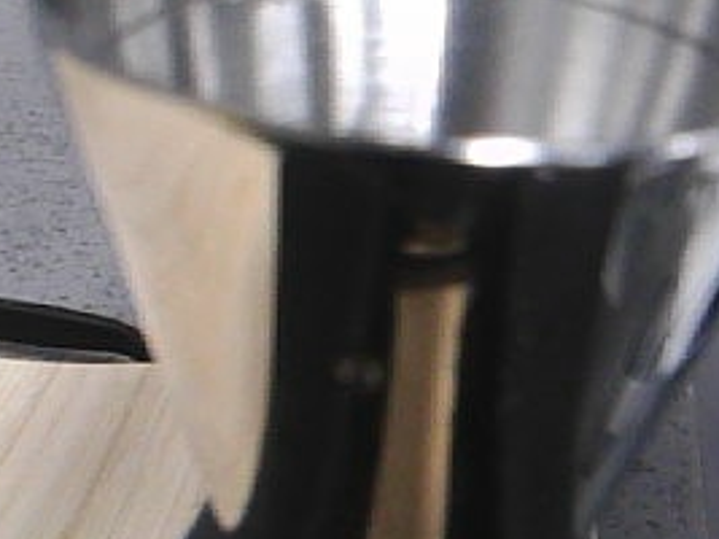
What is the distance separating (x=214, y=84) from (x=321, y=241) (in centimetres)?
3.7

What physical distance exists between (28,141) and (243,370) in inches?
14.59

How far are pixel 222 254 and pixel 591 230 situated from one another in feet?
0.061

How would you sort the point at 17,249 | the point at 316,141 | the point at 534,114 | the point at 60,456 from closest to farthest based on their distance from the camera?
the point at 316,141 → the point at 534,114 → the point at 60,456 → the point at 17,249

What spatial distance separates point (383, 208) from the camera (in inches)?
2.36

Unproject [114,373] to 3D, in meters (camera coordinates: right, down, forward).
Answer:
(-0.054, 0.023, 0.297)

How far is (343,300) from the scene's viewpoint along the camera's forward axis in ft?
0.212

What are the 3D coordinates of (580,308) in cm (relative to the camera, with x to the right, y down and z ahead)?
(1.1, 0.2, 6.5)

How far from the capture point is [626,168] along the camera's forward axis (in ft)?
0.198

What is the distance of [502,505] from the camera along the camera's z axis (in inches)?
2.94

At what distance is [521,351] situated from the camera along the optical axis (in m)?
0.066

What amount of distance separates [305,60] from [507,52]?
0.017 meters

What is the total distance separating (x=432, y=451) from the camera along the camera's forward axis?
71 millimetres

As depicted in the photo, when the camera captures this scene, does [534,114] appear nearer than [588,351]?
No

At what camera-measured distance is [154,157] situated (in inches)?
2.63

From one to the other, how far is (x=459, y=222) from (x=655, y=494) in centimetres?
25.9

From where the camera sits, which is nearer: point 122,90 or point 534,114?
point 122,90

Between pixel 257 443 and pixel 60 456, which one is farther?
pixel 60 456

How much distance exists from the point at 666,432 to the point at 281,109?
243 millimetres

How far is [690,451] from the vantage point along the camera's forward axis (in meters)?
0.320

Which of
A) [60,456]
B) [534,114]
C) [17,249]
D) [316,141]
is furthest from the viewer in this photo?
[17,249]

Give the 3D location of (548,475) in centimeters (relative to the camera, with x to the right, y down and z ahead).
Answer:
(1.0, 1.1, 7.4)

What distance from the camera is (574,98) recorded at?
0.108 meters
